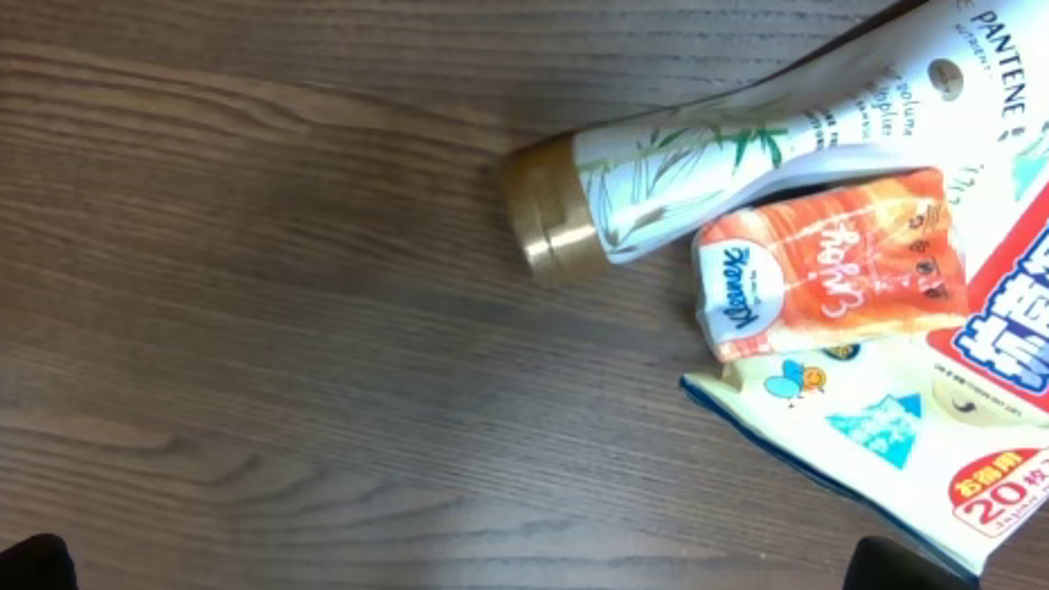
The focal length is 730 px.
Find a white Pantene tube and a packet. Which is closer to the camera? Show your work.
White Pantene tube: at (1011, 70), depth ≈ 19.9 cm
Packet: at (831, 269), depth ≈ 23.3 cm
Compare the depths: 19.9 < 23.3
Closer: white Pantene tube
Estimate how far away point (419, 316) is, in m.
0.302
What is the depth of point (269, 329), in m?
0.314
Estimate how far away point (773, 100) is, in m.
0.251
